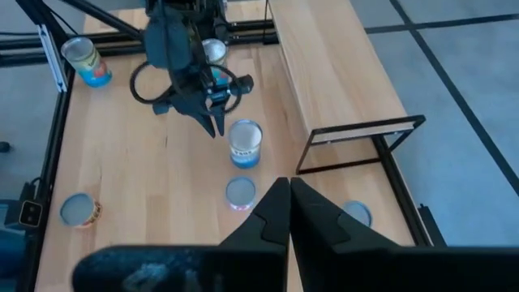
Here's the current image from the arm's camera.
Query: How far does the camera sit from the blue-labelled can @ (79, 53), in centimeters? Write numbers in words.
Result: Fifty-nine centimetres
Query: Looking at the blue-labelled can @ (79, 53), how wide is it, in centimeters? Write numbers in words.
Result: Seven centimetres
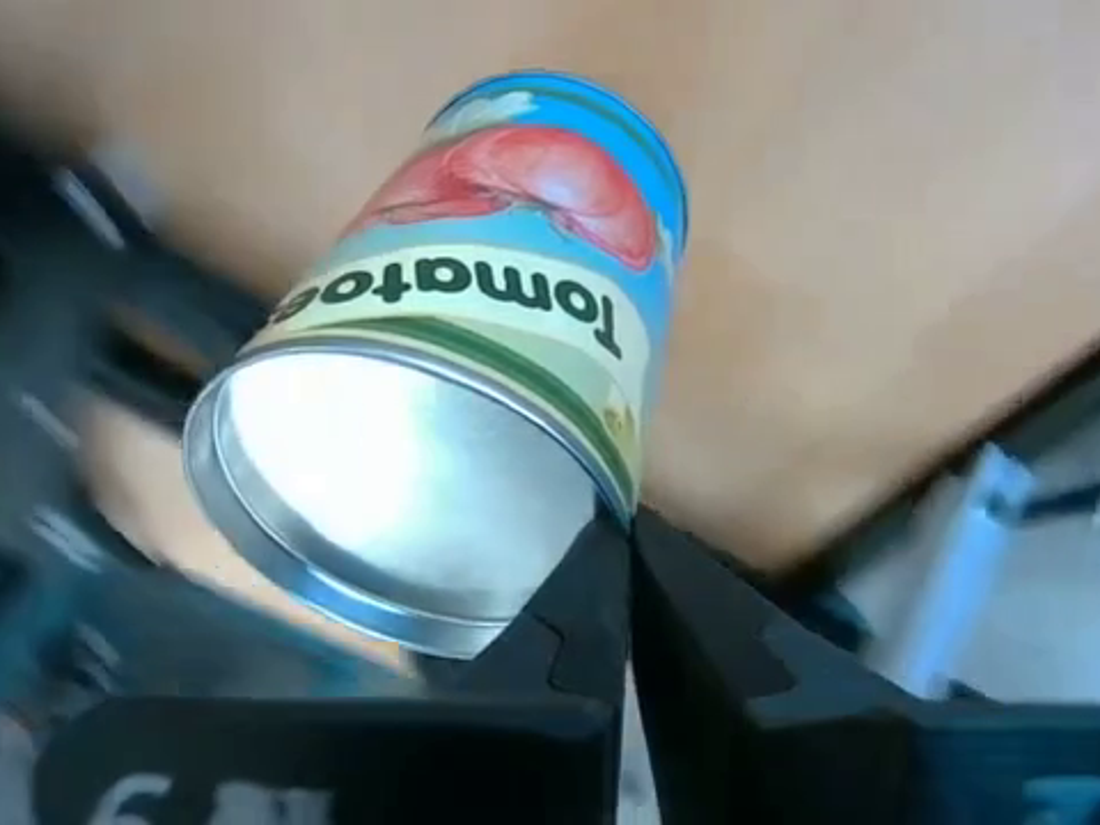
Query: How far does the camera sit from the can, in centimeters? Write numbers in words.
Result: Twelve centimetres
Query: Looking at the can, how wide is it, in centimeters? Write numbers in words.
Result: Six centimetres
